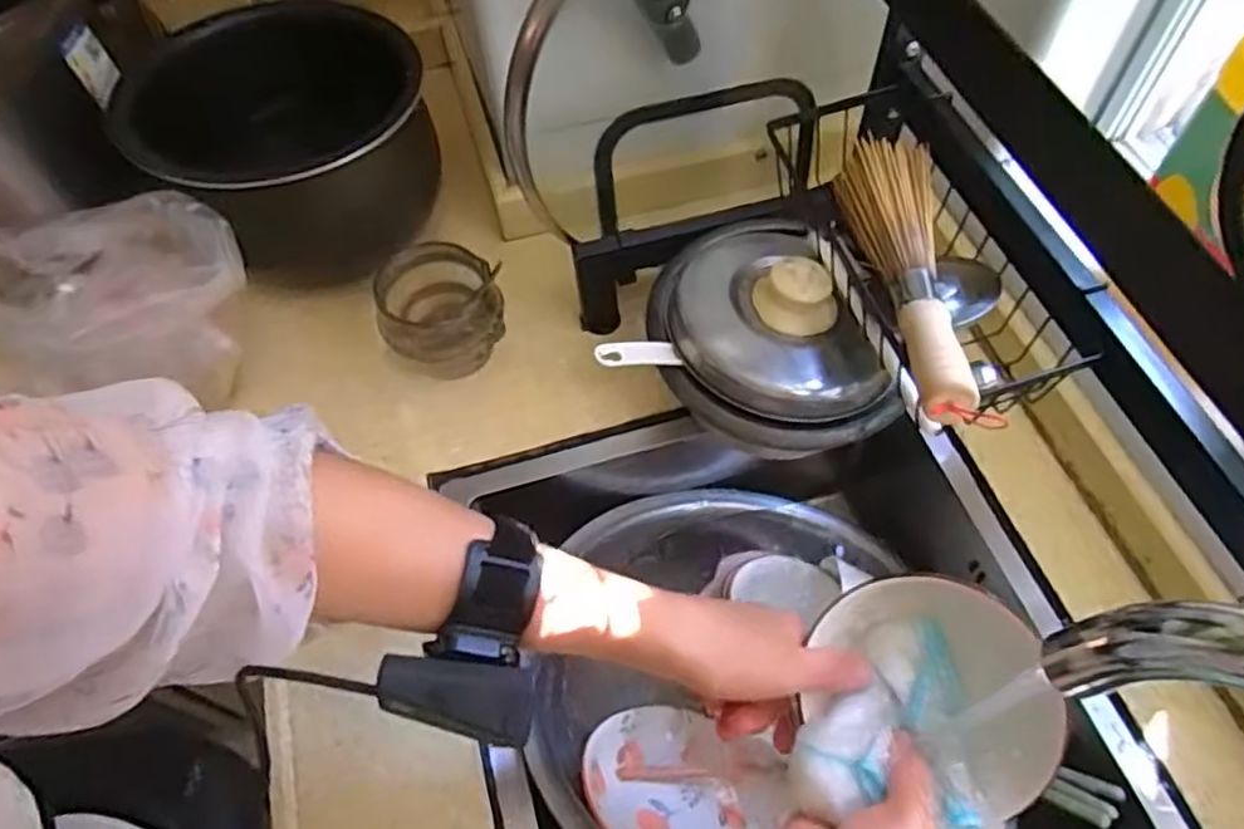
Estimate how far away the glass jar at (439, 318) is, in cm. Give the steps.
Edge pixels: (438, 241), (439, 378)
Physical size across the line of sight: about 11.1 cm
Apparent size = sqrt((439 - 438)^2 + (378 - 241)^2) = 137 px
Focal length: about 770 px
Distance from the camera = focal length * physical size / apparent size = 770 * 11.1 / 137 = 62.4 cm
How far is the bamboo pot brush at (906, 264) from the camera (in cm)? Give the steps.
Edge pixels: (869, 138), (952, 425)
Physical size across the line of sight: about 17.9 cm
Apparent size = sqrt((952 - 869)^2 + (425 - 138)^2) = 299 px
Distance from the camera = focal length * physical size / apparent size = 770 * 17.9 / 299 = 46.1 cm
